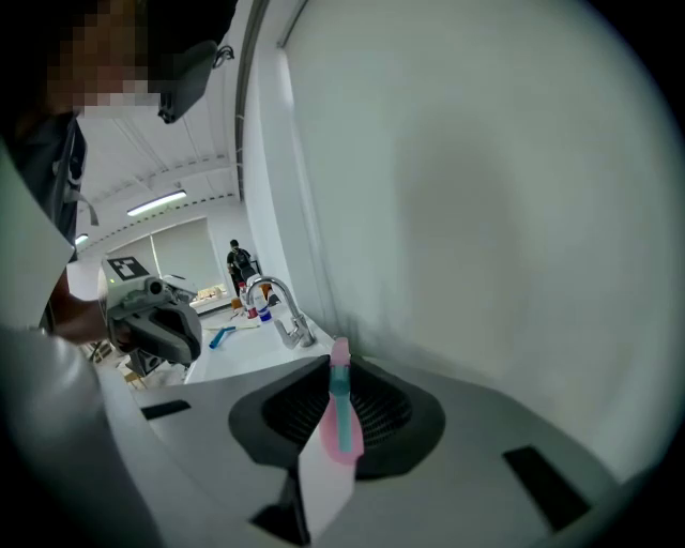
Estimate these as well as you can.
### Please report the distance between the lens and the spot at x=404, y=285. Tell me briefly.
Estimated at 41 cm.

### how far away is the spot at x=294, y=361 from the camera in this shot
Answer in a sentence.
It's about 42 cm away.

### Judging by depth only, is the spot at x=460, y=321 nearer to the viewer than the spot at x=354, y=204?
Yes

### Hey, which is nearer the camera, the spot at x=253, y=340 or the spot at x=429, y=208? Tell me briefly.
the spot at x=429, y=208

### What's the z-distance of the spot at x=343, y=239 from the camera? Tell me briefly.
Looks like 59 cm.

### Please estimate how far the spot at x=354, y=204 lies from the spot at x=294, y=361. Answer in a sentence.
They're about 50 cm apart.

### The spot at x=253, y=340 is how far from the spot at x=429, y=208? Tell me briefly.
Straight line: 77 cm.

